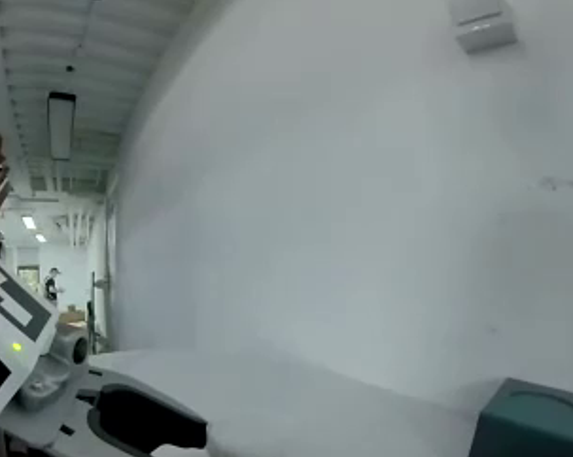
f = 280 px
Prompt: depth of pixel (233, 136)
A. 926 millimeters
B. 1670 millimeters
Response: A

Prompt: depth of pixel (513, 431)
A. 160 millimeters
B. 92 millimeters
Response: A

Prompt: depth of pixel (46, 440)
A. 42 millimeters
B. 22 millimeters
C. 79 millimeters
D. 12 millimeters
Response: C

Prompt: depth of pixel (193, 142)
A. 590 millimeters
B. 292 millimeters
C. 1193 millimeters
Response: C

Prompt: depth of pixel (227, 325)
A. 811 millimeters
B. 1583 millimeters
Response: A

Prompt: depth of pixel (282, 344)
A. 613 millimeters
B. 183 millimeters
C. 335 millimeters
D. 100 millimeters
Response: A

